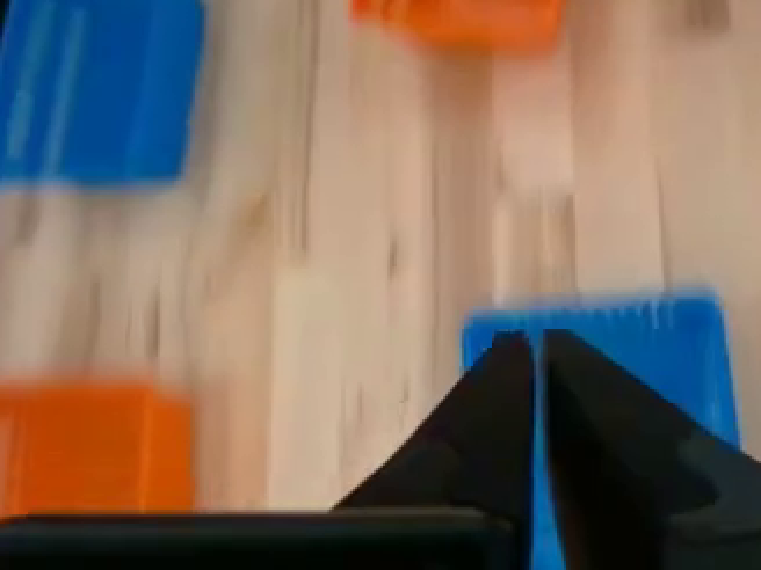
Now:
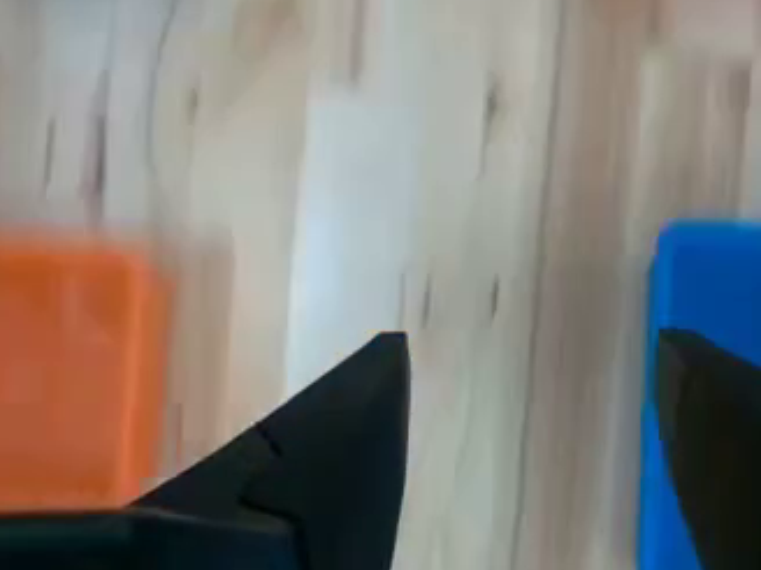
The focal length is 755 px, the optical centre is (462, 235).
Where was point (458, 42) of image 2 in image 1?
[367, 219]
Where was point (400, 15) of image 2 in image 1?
[330, 208]
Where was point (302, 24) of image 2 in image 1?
[271, 225]
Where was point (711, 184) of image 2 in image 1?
[555, 289]
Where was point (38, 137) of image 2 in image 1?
[121, 323]
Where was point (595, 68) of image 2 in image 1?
[460, 220]
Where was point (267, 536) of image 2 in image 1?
on the gripper
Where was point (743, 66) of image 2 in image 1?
[567, 199]
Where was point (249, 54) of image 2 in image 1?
[240, 250]
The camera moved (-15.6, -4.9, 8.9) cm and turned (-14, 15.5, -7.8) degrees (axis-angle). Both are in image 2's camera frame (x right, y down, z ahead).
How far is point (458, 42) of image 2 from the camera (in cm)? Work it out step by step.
In image 1: (367, 219)
Lens distortion: small
With the camera's turn undone = (367, 219) rotated by (14, -15.5, 7.8) degrees = (155, -9)
Parallax in x = 155 − 458 = -303 px
Pixels from centre = 155 − 462 = -307 px
Depth = (focal length × move right − pixels from centre × move ahead) / parallax = (755 × (-15.6) − (-307) × 8.9) / (-303) = (-11778 − (-2732.3)) / (-303) = -9045.7 / (-303) = 29.9 cm
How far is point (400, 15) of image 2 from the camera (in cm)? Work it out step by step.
In image 1: (330, 208)
Lens distortion: small
With the camera's turn undone = (330, 208) rotated by (14, -15.5, 7.8) degrees = (111, -30)
Parallax in x = 111 − 400 = -289 px
Pixels from centre = 111 − 462 = -351 px
Depth = (focal length × move right − pixels from centre × move ahead) / parallax = (755 × (-15.6) − (-351) × 8.9) / (-289) = (-11778 − (-3123.9)) / (-289) = -8654.1 / (-289) = 29.9 cm
